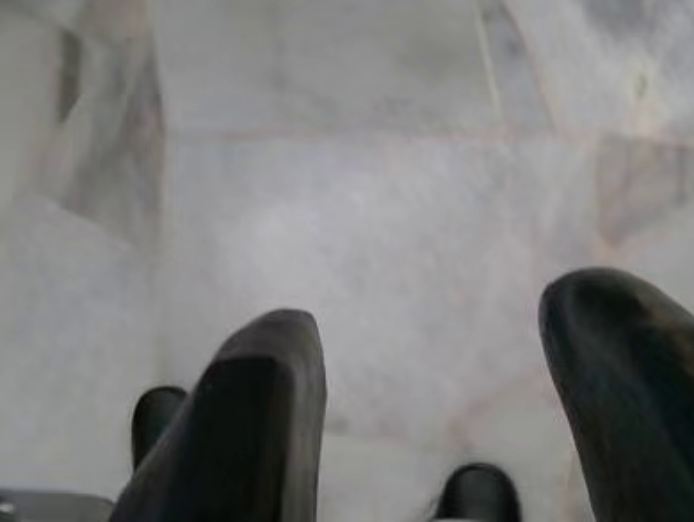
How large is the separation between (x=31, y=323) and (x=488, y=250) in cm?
46.6

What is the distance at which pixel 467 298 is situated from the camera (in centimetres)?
66.1

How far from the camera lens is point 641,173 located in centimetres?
64.8

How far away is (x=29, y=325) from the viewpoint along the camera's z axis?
29.08 inches

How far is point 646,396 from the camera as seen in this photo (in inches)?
2.73

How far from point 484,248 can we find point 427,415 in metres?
0.162

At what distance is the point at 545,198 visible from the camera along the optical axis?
2.159 ft

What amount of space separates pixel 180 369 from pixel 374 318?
197 mm

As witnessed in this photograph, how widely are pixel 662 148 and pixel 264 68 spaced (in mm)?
386

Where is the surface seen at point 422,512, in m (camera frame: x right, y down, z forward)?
(0.068, 0.227, 0.645)

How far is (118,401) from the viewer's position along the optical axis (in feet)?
2.328

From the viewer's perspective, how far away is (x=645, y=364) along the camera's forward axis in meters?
0.072

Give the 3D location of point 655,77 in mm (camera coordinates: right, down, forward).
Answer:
(280, -167, 657)

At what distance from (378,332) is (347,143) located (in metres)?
0.183

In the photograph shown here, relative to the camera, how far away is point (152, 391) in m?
0.691

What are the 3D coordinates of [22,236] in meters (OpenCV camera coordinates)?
(-0.341, -0.026, 0.757)

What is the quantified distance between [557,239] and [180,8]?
17.90 inches

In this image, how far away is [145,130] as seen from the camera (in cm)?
74.3
